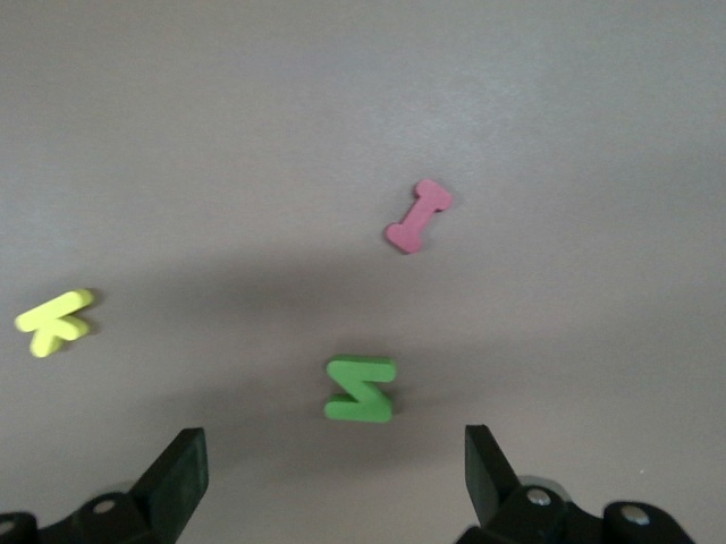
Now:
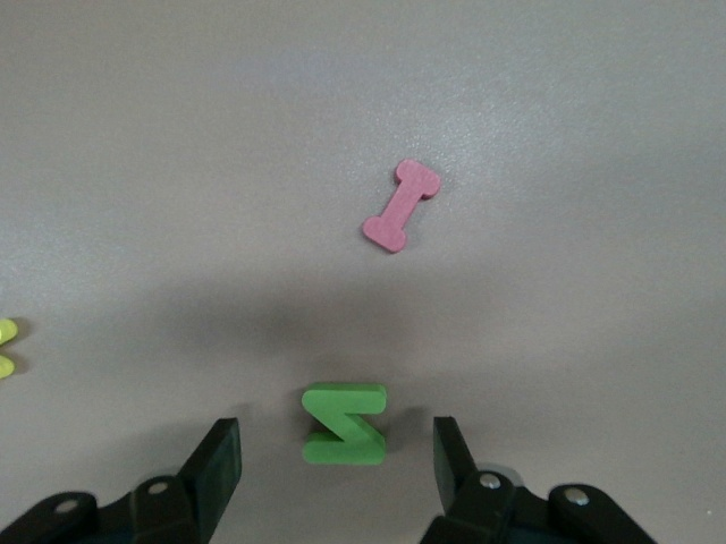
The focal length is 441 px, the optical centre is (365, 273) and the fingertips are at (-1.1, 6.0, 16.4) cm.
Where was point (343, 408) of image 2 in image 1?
[359, 376]
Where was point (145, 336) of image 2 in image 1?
[199, 309]
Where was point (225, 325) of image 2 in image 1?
[266, 304]
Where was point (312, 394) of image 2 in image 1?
[335, 365]
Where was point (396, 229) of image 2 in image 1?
[413, 235]
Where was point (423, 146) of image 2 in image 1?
[439, 168]
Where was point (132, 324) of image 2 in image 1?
[188, 299]
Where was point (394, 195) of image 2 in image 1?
[413, 207]
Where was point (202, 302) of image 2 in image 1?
[248, 283]
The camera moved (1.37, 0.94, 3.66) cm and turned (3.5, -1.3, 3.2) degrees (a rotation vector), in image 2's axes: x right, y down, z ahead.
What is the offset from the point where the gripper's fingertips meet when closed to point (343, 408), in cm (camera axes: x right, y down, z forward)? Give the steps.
Match in image 1: (359, 376)
Lens distortion: small
Corrected for the turn = (359, 376) rotated by (-3.5, 1.3, -3.2) degrees = (376, 405)
Shift in x = 376 - 343 = 33 px
Pixels from centre = 376 - 365 = 11 px
Depth = (focal length × move right - pixels from centre × move ahead) / shift = (441 × 1.37 - 11 × 3.66) / 33 = (604.17 - 40.26) / 33 = 563.91 / 33 = 17.1 cm
Right of the camera = (x - centre x) × depth / focal length = (343 - 365) × 17.1 / 441 = -0.9 cm
Down from the camera = (y - centre y) × depth / focal length = (408 - 273) × 17.1 / 441 = 5.2 cm
Offset = (right, down, depth) - fingertips = (-0.9, 5.2, 17.1) - (-1.1, 6.0, 16.4) = (0.2, -0.8, 0.7) cm
If I closed now, would that point be between the fingertips? maybe
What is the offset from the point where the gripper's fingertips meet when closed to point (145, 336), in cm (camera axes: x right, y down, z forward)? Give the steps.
Match in image 1: (199, 309)
Lens distortion: small
Corrected for the turn = (199, 309) rotated by (-3.5, 1.3, -3.2) degrees = (212, 345)
Shift in x = 212 - 145 = 67 px
Pixels from centre = 212 - 365 = -153 px
Depth = (focal length × move right - pixels from centre × move ahead) / shift = (441 × 1.37 - (-153) × 3.66) / 67 = (604.17 - (-559.98)) / 67 = 1164.15 / 67 = 17.4 cm
Right of the camera = (x - centre x) × depth / focal length = (145 - 365) × 17.4 / 441 = -8.7 cm
Down from the camera = (y - centre y) × depth / focal length = (336 - 273) × 17.4 / 441 = 2.5 cm
Offset = (right, down, depth) - fingertips = (-8.7, 2.5, 17.4) - (-1.1, 6.0, 16.4) = (-7.6, -3.5, 1.0) cm
If I closed now, would that point be between the fingertips? no
